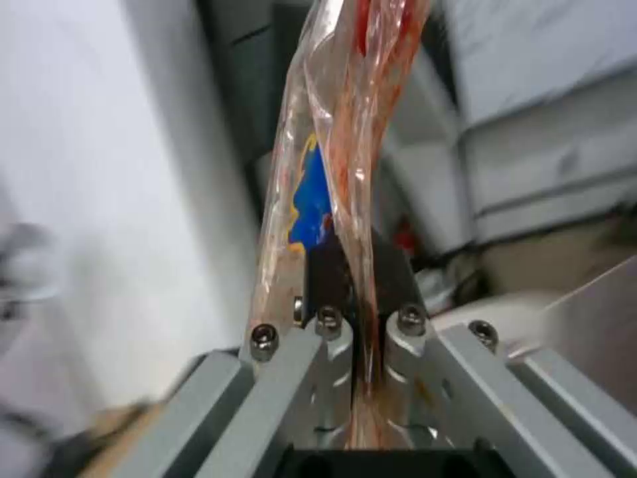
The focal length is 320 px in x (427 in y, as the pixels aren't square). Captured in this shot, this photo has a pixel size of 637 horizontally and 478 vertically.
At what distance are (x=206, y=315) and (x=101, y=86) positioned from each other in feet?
1.412

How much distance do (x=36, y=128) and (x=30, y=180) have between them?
105mm

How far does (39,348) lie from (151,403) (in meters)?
0.345

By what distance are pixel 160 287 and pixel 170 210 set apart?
0.512 ft

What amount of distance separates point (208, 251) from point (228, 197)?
143mm

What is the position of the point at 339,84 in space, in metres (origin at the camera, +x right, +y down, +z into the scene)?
(0.008, -0.044, 0.121)

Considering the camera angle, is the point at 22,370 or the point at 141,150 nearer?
the point at 141,150

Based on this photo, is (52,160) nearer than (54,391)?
Yes

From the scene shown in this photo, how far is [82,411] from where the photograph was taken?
95.3cm

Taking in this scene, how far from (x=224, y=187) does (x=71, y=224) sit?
0.369 metres

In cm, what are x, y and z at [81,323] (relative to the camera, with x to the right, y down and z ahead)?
(-64.1, 16.8, 86.3)

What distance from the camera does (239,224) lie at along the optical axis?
0.921m

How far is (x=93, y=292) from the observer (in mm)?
824

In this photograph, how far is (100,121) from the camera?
689 millimetres

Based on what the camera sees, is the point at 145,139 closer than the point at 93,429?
Yes

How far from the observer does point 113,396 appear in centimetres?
91.0

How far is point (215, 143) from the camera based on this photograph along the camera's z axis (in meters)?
0.847

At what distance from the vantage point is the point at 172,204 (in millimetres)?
703

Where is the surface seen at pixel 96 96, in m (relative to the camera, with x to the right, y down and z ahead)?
(-0.471, -0.228, 0.677)

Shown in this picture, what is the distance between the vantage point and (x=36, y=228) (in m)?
0.802

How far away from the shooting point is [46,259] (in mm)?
819
